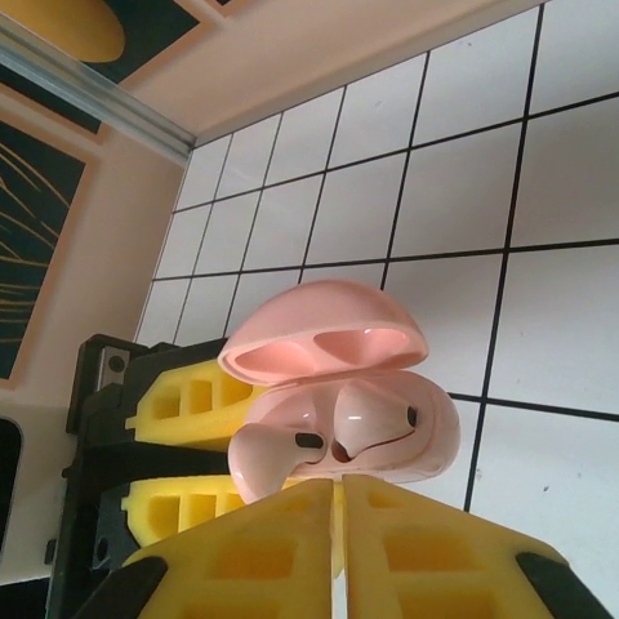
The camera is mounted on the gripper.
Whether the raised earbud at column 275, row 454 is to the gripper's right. Nope
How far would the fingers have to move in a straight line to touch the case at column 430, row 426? Approx. 28 millimetres
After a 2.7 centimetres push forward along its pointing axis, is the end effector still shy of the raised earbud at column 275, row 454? Nope
